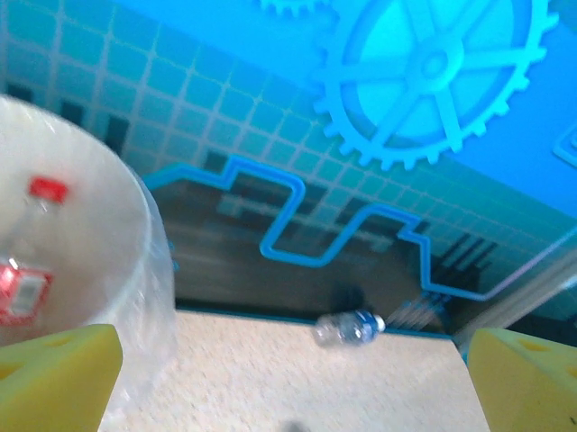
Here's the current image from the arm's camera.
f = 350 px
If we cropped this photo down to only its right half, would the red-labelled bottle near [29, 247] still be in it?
no
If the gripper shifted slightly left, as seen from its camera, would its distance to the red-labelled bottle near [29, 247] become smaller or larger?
smaller
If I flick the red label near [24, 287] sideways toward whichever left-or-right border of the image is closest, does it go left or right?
left
